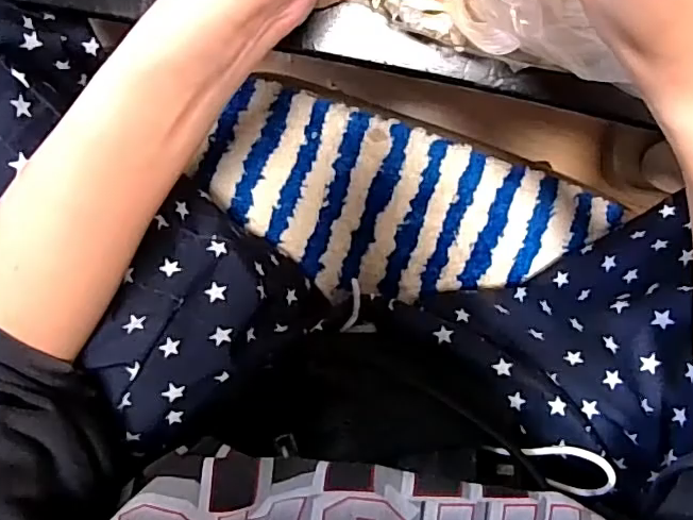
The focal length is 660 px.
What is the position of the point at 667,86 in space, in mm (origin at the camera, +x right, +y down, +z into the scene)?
(106, -58, 193)

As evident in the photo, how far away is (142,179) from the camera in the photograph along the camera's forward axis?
24.1 cm

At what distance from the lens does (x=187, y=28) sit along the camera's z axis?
192mm

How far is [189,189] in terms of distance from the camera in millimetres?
406

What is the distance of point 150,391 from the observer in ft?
1.213

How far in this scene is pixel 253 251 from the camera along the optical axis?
16.74 inches

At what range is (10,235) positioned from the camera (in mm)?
245

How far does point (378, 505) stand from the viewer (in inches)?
9.65

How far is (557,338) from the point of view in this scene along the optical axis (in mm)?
434

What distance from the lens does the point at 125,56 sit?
0.206m
